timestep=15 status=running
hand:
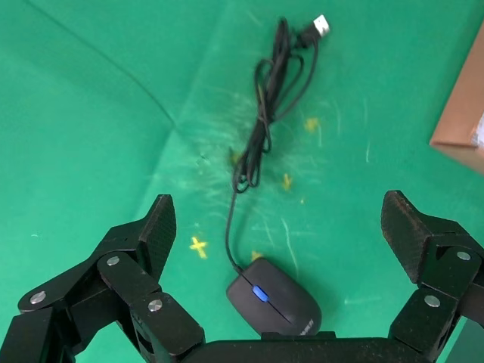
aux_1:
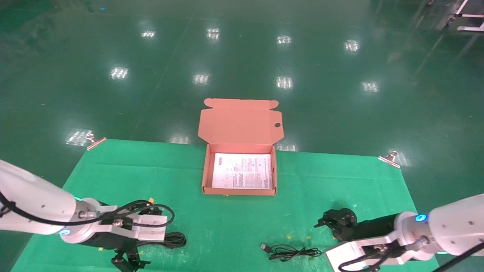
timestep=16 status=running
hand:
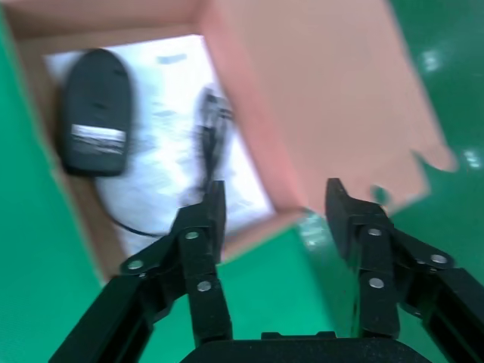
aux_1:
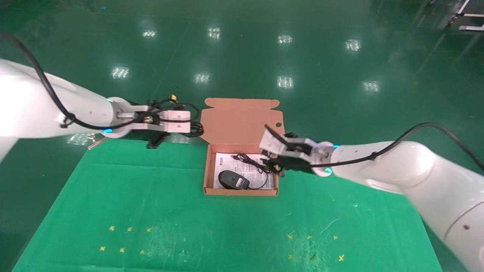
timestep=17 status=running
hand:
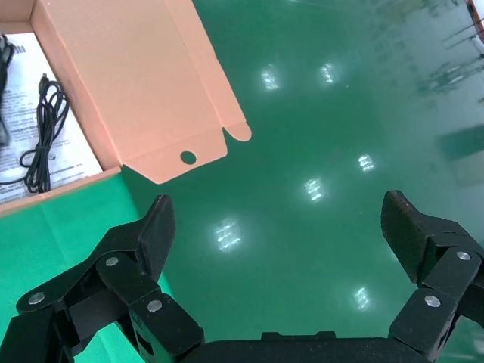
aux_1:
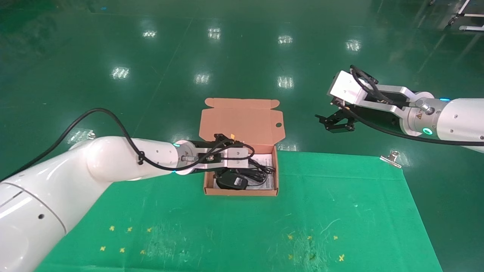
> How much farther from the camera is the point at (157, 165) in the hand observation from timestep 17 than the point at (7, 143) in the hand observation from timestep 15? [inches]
8.9
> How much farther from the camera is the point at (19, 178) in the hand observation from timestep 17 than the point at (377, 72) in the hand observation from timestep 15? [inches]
3.6
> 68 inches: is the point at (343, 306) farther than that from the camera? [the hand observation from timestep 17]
no
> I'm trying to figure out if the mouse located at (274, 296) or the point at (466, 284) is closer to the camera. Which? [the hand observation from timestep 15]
point at (466, 284)
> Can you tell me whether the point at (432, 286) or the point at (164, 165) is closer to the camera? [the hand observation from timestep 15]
point at (432, 286)
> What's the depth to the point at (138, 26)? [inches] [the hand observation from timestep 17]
19.5
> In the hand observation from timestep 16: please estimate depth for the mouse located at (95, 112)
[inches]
11.5
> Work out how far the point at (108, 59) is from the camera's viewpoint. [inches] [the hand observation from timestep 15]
9.8
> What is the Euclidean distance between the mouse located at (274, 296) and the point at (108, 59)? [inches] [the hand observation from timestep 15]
9.5
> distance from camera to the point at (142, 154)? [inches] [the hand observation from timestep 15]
10.6
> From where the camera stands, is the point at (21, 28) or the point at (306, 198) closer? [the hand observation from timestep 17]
point at (21, 28)
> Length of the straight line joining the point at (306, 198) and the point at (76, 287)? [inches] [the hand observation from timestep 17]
27.0
